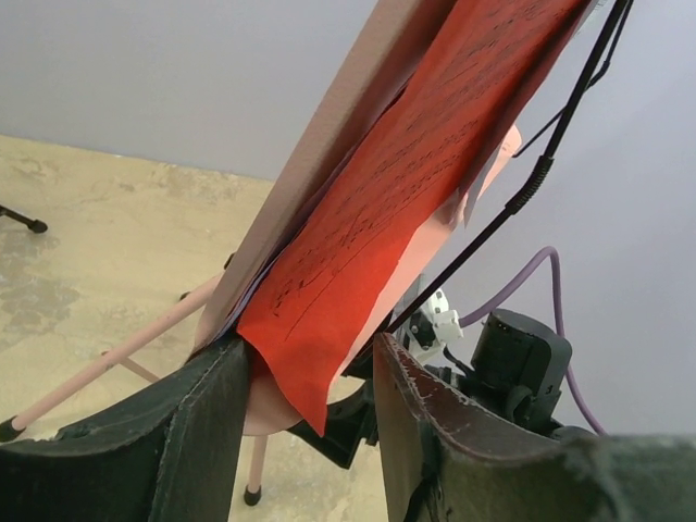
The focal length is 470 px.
Prompt: the depth at the point at (483, 276)? Tell me briefly.
Response: Somewhere near 30.0 inches.

Prompt: Compare the point at (227, 252) with the point at (474, 493): which one is closer to the camera? Tell me briefly.
Response: Pretty sure it's the point at (474, 493).

Prompt: Tell me the distance from the viewpoint to the point at (404, 429). Tell me briefly.
Response: I'd estimate 3.4 inches.

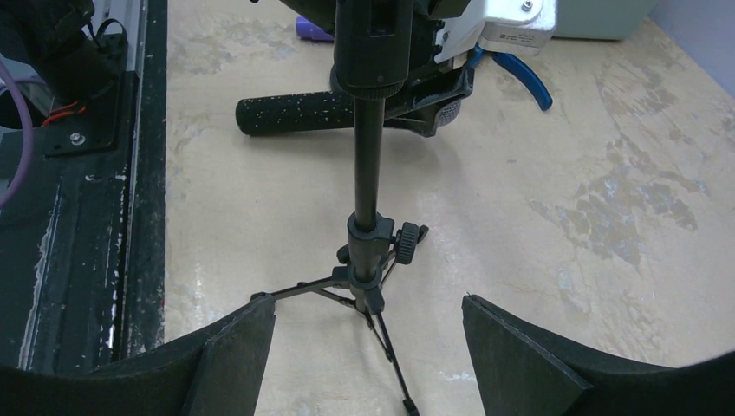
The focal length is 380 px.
Prompt: the depth at the point at (604, 391)? Tell me briefly.
Response: Somewhere near 2.3 inches.

Prompt: Compare the point at (253, 276) with the point at (79, 155): which one is closer to the camera? Tell me briefly.
Response: Pretty sure it's the point at (253, 276).

Prompt: Tell me the distance from the viewpoint to the point at (224, 298). Tell me briefly.
Response: I'd estimate 13.1 inches.

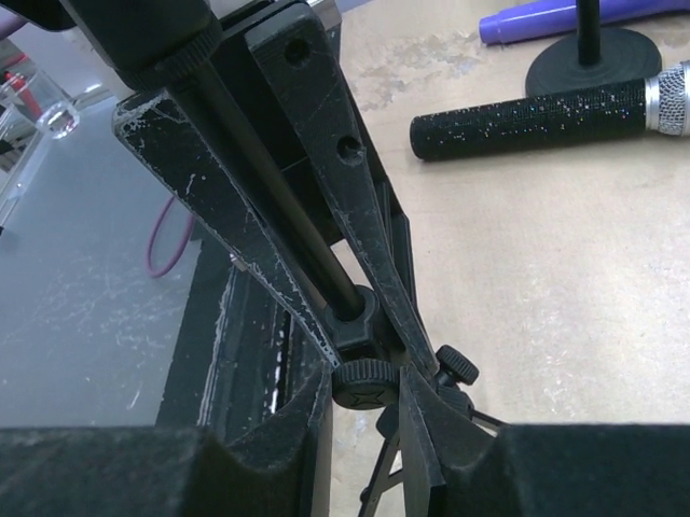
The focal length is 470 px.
Prompt: the depth at the point at (17, 345)? Tell me briefly.
Response: Somewhere near 21.4 inches.

Prompt: Compare the point at (78, 215) with the point at (481, 30): which one is closer to the camera? Tell me briefly.
Response: Pretty sure it's the point at (481, 30).

Prompt: Tell me the distance from the viewpoint to the point at (294, 172). Tell me briefly.
Response: I'd estimate 6.3 inches.

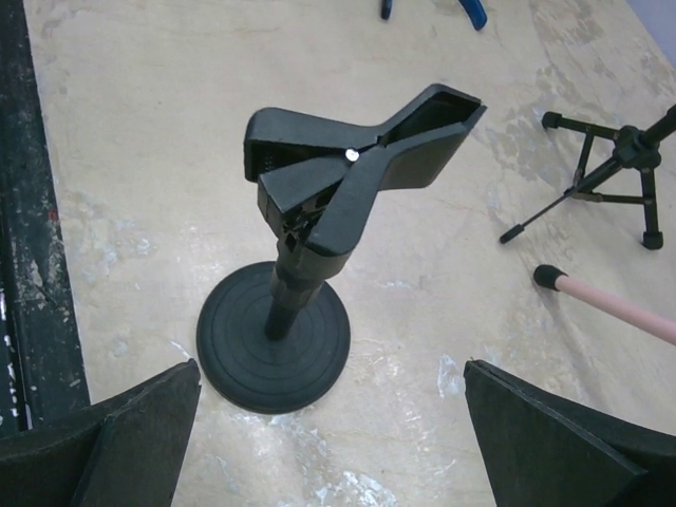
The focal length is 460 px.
Prompt: the depth at the point at (150, 317)? Tell me briefly.
Response: Somewhere near 12.7 inches.

Prompt: Compare the point at (596, 373) with the point at (414, 482): which one is closer to the camera? Tell me briefly.
Response: Pretty sure it's the point at (414, 482).

Prompt: Tell me the distance from the viewpoint to the point at (211, 223). Tell me briefly.
Response: I'd estimate 14.2 inches.

